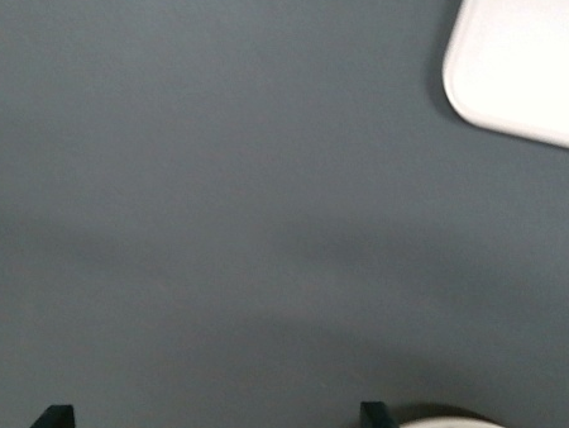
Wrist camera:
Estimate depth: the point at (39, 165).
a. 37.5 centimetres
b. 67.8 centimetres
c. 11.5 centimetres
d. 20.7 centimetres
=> a
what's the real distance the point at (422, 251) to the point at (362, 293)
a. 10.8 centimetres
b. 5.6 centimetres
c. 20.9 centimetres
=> b
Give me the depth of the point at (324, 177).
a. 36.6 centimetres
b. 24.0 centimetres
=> a
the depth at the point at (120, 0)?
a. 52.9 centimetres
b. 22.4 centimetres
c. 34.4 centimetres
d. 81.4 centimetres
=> c
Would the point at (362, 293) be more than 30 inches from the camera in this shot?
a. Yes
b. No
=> b
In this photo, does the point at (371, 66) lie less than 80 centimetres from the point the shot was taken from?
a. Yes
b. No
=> a
